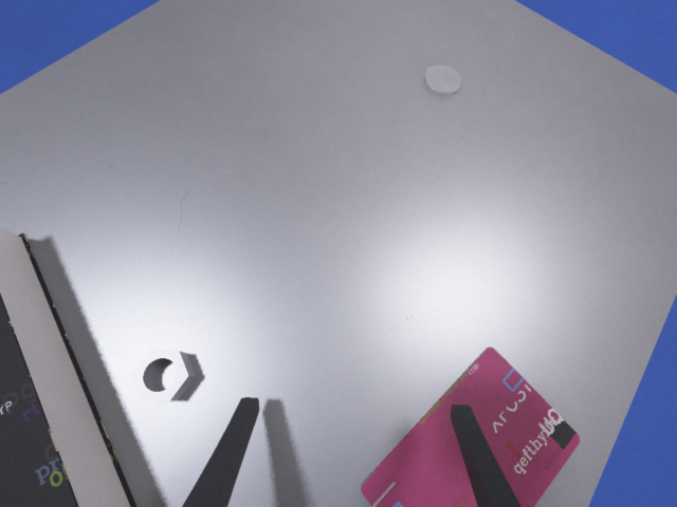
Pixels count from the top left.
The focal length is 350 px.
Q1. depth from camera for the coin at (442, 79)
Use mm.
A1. about 225 millimeters

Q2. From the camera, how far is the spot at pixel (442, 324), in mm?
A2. about 169 millimeters

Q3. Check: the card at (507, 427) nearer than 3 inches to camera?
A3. no

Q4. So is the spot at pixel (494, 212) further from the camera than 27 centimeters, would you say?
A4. no

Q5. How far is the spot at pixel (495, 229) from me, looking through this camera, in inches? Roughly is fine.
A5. about 8 inches

